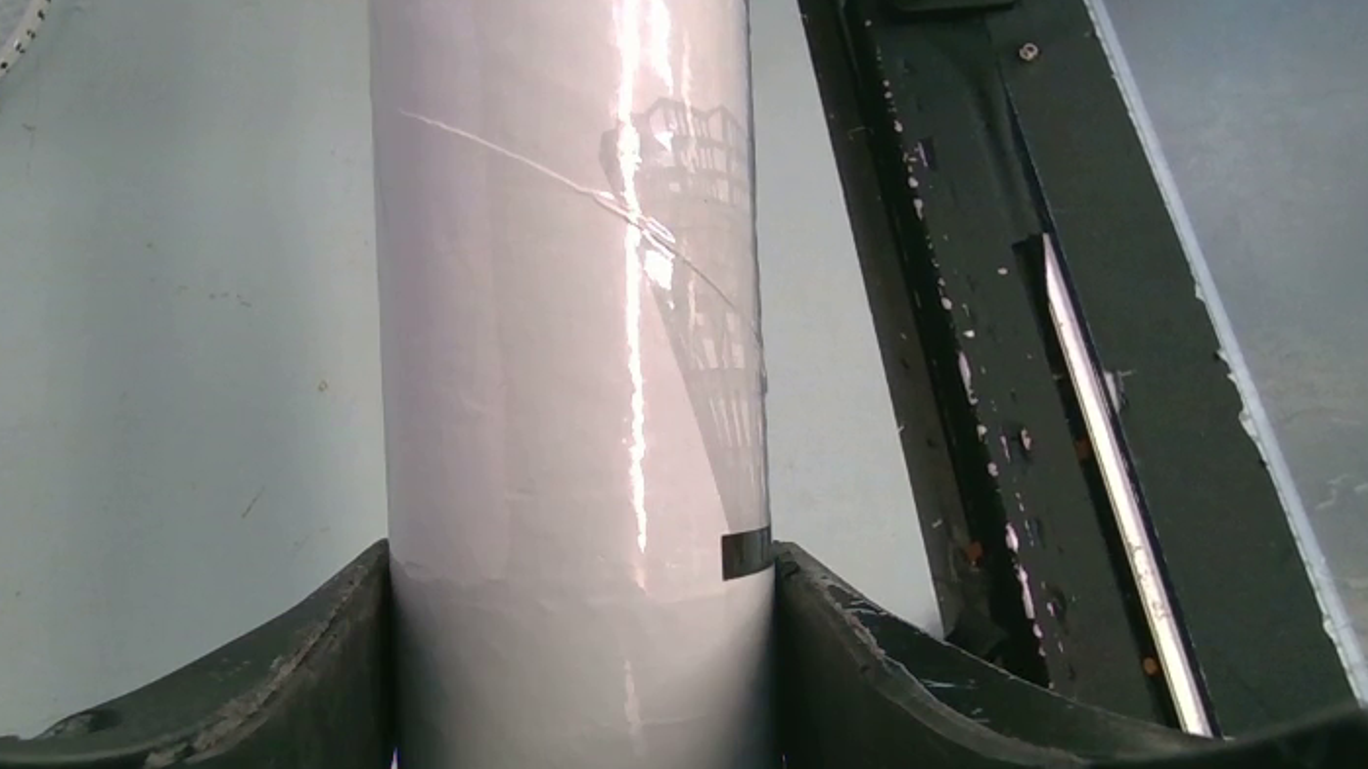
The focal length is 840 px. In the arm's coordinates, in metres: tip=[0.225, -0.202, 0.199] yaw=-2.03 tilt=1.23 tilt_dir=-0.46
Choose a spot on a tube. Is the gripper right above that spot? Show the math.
Tube: at (582, 574)
Going straight down, the gripper lands at: (592, 561)
Gap right in the picture ~ 0.000 m
Gap up in the picture ~ -0.011 m
Picture right, in the arm's axes = (cos(yaw), sin(yaw)) = (cos(-2.03), sin(-2.03)) = (-0.443, -0.896)
Picture up, in the arm's axes = (-sin(yaw), cos(yaw)) = (0.896, -0.443)
Move = gap right * picture right + gap up * picture up = 0.000 * (-0.443, -0.896) + (-0.011) * (0.896, -0.443) = (-0.010, 0.005) m
New position = tip + move = (0.225, -0.202) + (-0.010, 0.005) = (0.215, -0.197) m
Distance to move = sqrt((-0.010)**2 + 0.005**2) = 0.011 m
Lined up (within 0.02 m)? 0.011 < 0.02, so yes
